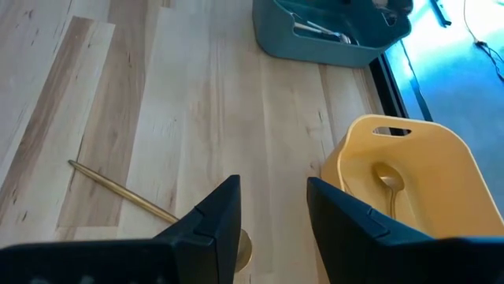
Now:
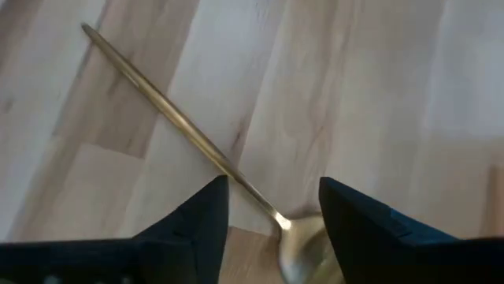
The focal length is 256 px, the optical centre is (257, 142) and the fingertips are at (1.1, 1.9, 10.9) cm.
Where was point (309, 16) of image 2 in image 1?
[197, 128]
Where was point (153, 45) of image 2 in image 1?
[113, 161]
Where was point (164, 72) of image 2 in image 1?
[121, 174]
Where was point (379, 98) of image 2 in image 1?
[244, 163]
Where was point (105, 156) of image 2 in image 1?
[93, 231]
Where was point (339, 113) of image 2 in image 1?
[223, 175]
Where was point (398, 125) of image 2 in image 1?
[257, 175]
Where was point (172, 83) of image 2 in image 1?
[128, 179]
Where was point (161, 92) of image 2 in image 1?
[122, 186]
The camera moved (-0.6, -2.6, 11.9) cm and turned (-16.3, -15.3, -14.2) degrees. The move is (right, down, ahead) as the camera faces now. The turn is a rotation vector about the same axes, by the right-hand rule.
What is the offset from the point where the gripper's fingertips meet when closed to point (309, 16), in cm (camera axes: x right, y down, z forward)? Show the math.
Match in image 1: (197, 128)
Lens distortion: small
Without the rotation = (197, 128) rotated by (16.3, 15.3, 14.2) degrees = (279, 47)
Shift in y = 47 - 16 = 31 px
Pixels from centre = 47 - 142 = -95 px
Depth = (focal length * move down - pixels from centre * move ahead) / shift = (256 * (-2.6) - (-95) * 11.9) / 31 = (-665.6 - (-1130.5)) / 31 = 464.9 / 31 = 15.0 cm
Right of the camera = (x - centre x) * depth / focal length = (309 - 257) * 15.0 / 256 = 3.0 cm
Down from the camera = (y - centre y) * depth / focal length = (16 - 142) * 15.0 / 256 = -7.4 cm
Offset = (right, down, depth) - fingertips = (3.0, -7.4, 15.0) - (1.1, 1.9, 10.9) = (1.9, -9.3, 4.1) cm
Would the fingertips close on that exact spot? no
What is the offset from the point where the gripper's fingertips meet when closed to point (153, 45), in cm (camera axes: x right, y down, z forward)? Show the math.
Match in image 1: (113, 161)
Lens distortion: small
Without the rotation = (113, 161) rotated by (16.3, 15.3, 14.2) degrees = (198, 64)
Shift in x = 198 - 153 = 45 px
Pixels from centre = 198 - 257 = -59 px
Depth = (focal length * move right - pixels from centre * move ahead) / shift = (256 * (-0.6) - (-59) * 11.9) / 45 = (-153.6 - (-702.1)) / 45 = 548.5 / 45 = 12.2 cm
Right of the camera = (x - centre x) * depth / focal length = (153 - 257) * 12.2 / 256 = -5.0 cm
Down from the camera = (y - centre y) * depth / focal length = (45 - 142) * 12.2 / 256 = -4.6 cm
Offset = (right, down, depth) - fingertips = (-5.0, -4.6, 12.2) - (1.1, 1.9, 10.9) = (-6.1, -6.5, 1.3) cm
Would the fingertips close on that exact spot? no
